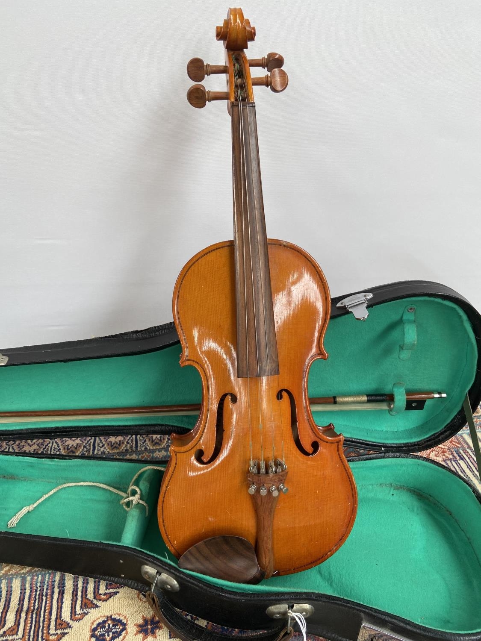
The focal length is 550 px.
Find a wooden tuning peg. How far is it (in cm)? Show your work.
Position in the image: (204, 96)
Opposite edges: (187, 96), (228, 95)
Size in the image = sqrt((228 - 187)**2 + (96 - 95)**2) = 41 px
Real size ~ 4.0 cm
Depth = focal length * real size / size in the image = 550 * 4.0 / 41 = 53.7 cm
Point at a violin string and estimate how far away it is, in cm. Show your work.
Position in the image: (245, 284)
Opposite edges: (235, 63), (251, 464)
Size in the image = sqrt((251 - 235)**2 + (464 - 63)**2) = 401 px
Real size ~ 40.1 cm
Depth = focal length * real size / size in the image = 550 * 40.1 / 401 = 55.0 cm
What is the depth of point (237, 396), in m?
0.569
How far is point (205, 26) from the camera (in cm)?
61.7
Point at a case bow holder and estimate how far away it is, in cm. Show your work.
Position in the image: (408, 333)
Opposite edges: (406, 360), (411, 305)
Size in the image = sqrt((411 - 406)**2 + (360 - 305)**2) = 55 px
Real size ~ 6.5 cm
Depth = focal length * real size / size in the image = 550 * 6.5 / 55 = 65.0 cm
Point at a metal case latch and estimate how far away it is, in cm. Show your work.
Position in the image: (286, 608)
Opposite edges: (265, 611), (314, 609)
Size in the image = sqrt((314 - 265)**2 + (611 - 609)**2) = 49 px
Real size ~ 4.7 cm
Depth = focal length * real size / size in the image = 550 * 4.7 / 49 = 52.8 cm
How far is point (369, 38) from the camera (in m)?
0.634
